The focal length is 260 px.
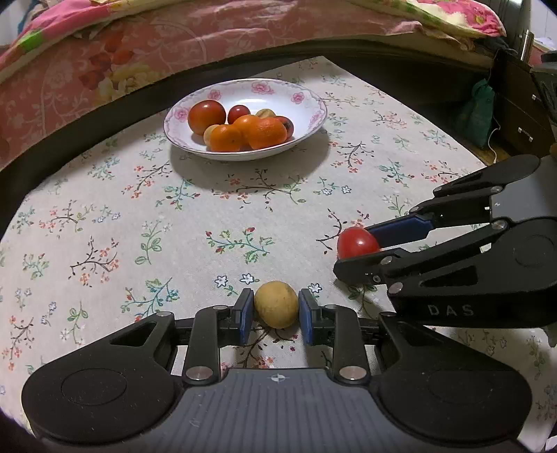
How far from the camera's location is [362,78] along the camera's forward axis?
18.37 inches

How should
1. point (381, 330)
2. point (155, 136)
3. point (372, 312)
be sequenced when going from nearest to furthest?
1. point (381, 330)
2. point (372, 312)
3. point (155, 136)

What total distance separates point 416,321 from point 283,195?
0.530ft

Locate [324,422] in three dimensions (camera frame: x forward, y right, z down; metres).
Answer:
(0.042, 0.010, 0.039)

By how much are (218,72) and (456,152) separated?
0.36m

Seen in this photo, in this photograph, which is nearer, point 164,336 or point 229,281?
point 164,336

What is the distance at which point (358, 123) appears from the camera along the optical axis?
0.30 meters

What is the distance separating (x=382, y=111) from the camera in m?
0.33

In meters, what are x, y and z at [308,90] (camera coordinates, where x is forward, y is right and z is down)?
(0.289, 0.043, -0.181)

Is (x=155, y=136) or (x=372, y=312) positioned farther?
(x=155, y=136)

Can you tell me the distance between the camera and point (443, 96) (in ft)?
2.19

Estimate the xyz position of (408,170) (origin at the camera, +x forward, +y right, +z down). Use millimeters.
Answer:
(252, 148, -71)

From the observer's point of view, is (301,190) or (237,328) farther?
(301,190)

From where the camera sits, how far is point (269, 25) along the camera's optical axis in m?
0.30

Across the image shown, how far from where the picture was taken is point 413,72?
525 millimetres

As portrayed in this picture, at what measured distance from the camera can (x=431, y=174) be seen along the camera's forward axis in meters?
0.25

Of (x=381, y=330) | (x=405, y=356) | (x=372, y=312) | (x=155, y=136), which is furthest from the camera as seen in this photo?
(x=155, y=136)

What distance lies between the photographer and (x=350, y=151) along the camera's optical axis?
26.7 centimetres

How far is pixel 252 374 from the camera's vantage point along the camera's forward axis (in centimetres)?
5.7

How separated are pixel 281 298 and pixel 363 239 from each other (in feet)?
0.23

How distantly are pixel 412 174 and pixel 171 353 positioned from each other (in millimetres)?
271

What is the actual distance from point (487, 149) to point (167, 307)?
4.217 feet

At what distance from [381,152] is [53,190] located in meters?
0.41
